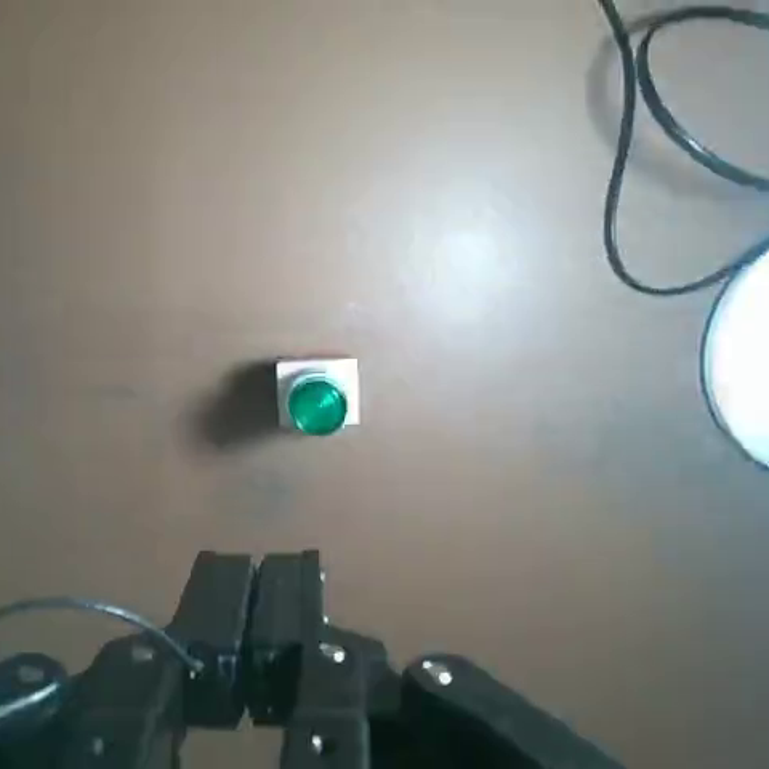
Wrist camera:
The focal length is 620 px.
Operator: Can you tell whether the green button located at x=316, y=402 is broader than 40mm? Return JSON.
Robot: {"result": false}
